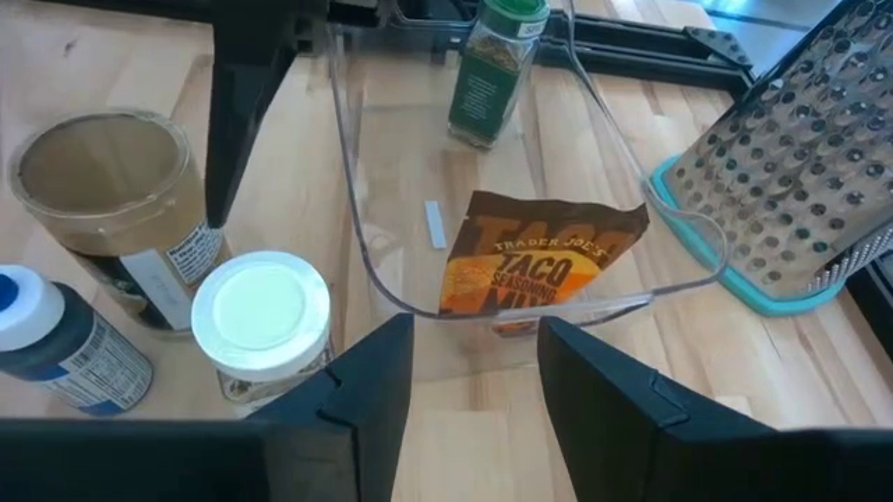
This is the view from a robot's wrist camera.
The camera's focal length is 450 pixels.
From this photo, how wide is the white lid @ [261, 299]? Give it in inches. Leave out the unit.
1.7
